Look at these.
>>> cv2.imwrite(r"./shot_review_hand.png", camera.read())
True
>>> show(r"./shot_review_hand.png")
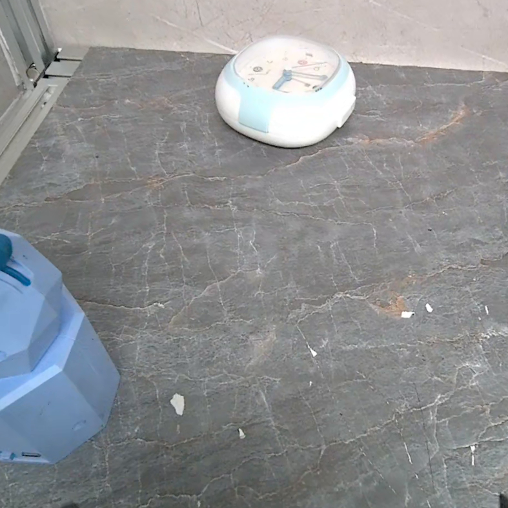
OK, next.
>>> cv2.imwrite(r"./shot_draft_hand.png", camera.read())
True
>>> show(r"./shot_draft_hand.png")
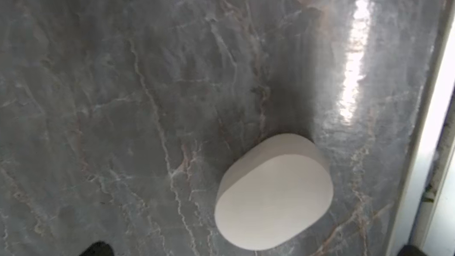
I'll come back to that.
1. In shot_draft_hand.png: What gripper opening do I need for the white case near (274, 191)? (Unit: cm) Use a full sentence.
The width of the white case near (274, 191) is 6.0 cm.
